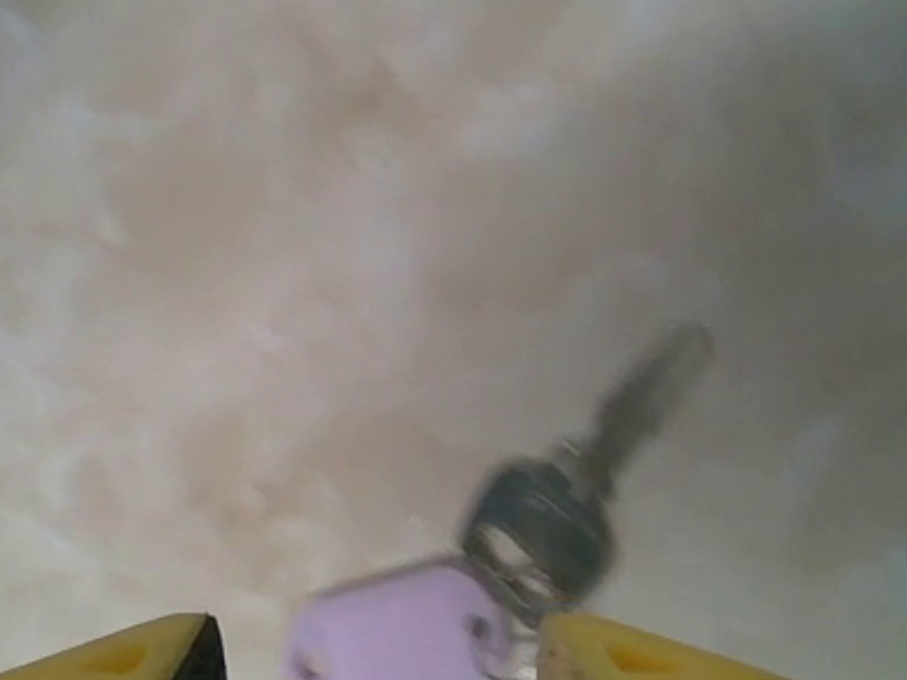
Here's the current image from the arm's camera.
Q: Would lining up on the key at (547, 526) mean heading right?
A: yes
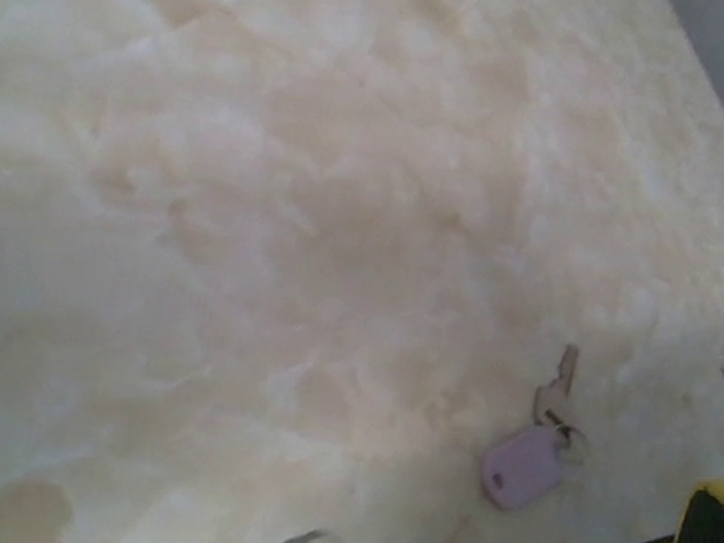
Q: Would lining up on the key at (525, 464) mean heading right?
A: yes
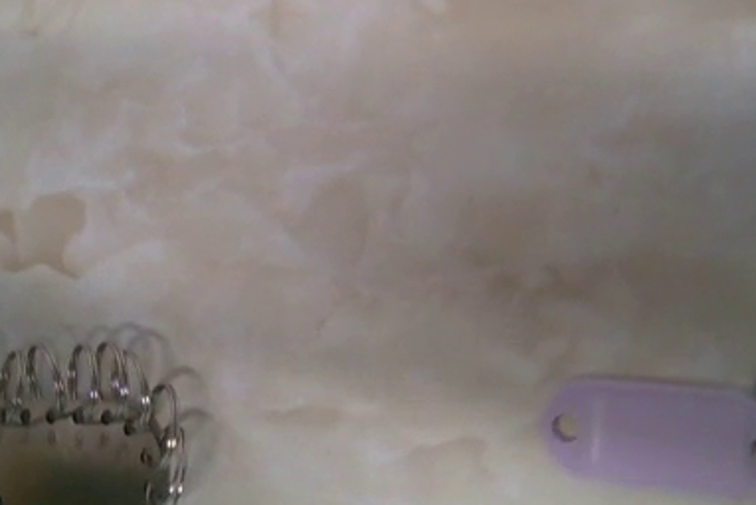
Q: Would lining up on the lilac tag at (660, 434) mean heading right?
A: yes
